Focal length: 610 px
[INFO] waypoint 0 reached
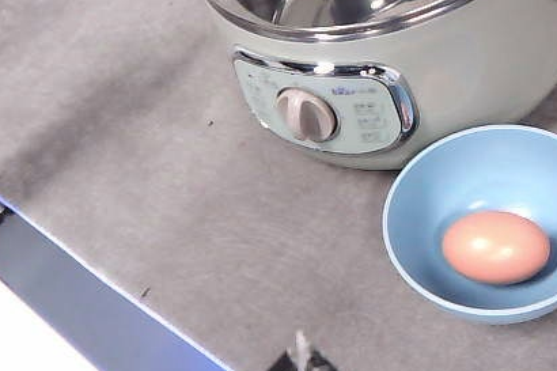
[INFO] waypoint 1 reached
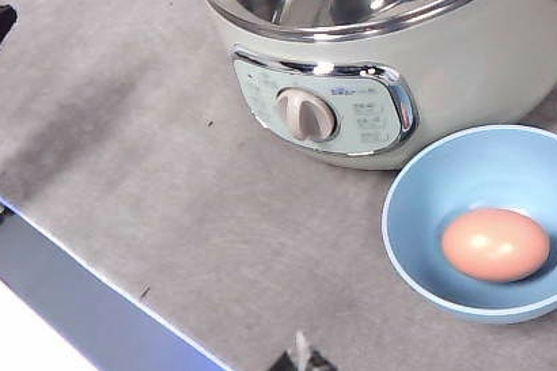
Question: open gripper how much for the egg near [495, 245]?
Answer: Around 0.043 metres

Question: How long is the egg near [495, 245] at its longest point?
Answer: Around 0.061 metres

